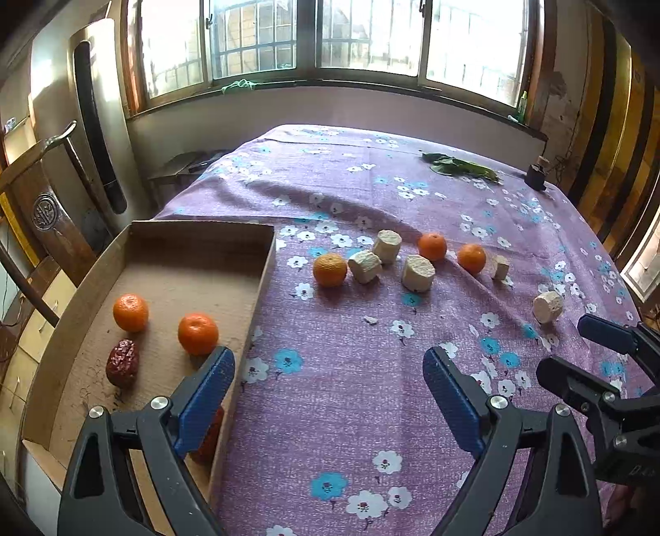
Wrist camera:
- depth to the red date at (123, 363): 0.146 m
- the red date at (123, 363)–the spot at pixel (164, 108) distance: 1.790 m
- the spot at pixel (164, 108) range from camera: 1.119 m
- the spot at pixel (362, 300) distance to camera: 0.238 m
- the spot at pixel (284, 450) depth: 0.146 m
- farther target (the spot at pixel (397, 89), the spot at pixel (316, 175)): the spot at pixel (397, 89)
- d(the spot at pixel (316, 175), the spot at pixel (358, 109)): 0.948 m
